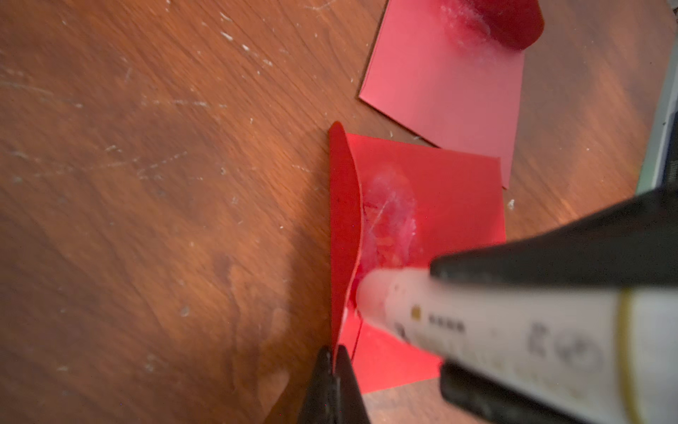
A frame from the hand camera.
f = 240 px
Prompt: remaining gripper advance to the red envelope located at [443, 77], in cm? Number only.
Response: 10.5

Prompt: How much should the hand move in the plane normal to the approach direction to point right at the red envelope located at [443, 77], in cm? Number only. Use signs: + is left and up.
Response: (-6.7, 9.5)

